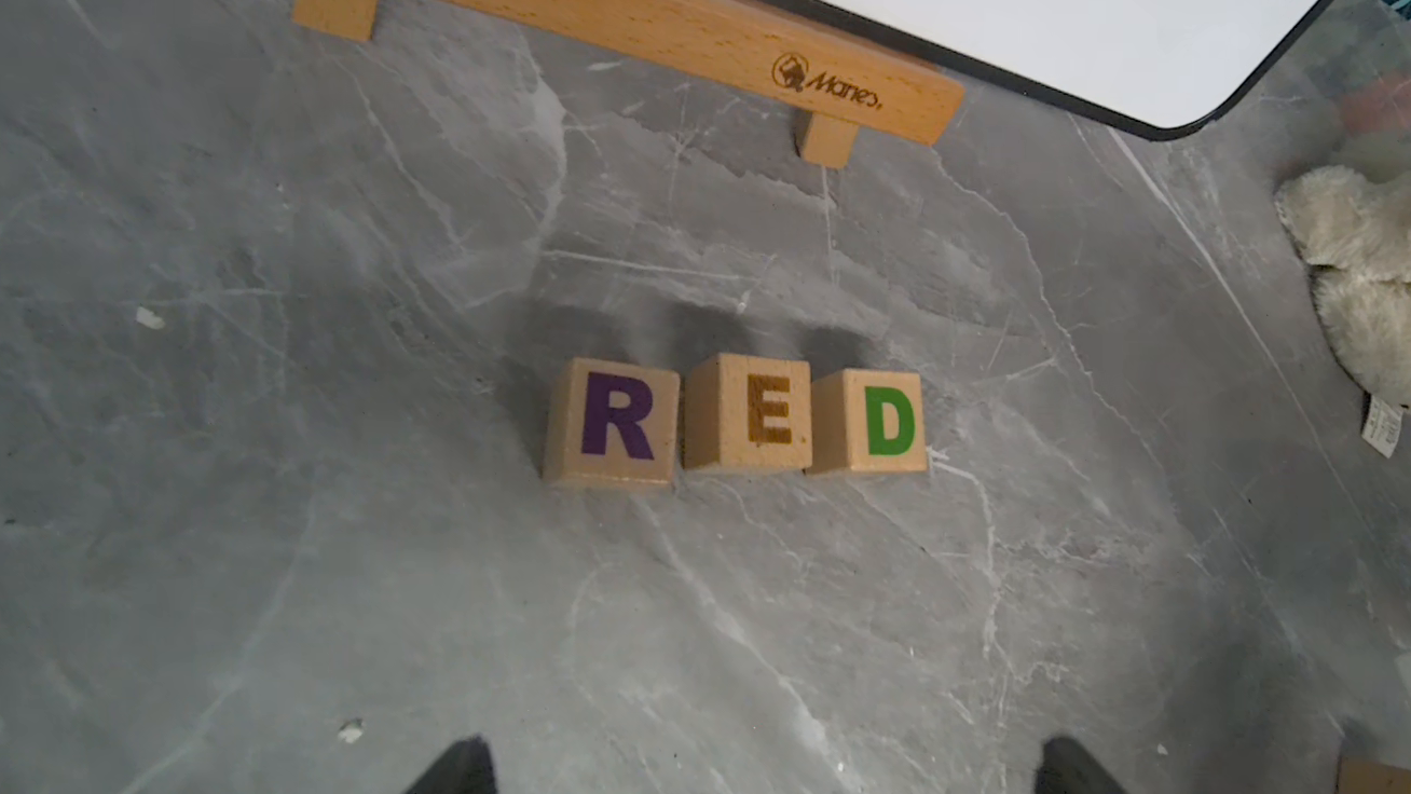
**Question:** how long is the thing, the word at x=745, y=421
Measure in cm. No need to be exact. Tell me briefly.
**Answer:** Around 11 cm, longest side.

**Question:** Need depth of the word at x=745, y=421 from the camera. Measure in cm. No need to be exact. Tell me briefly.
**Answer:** Roughly 20 cm.

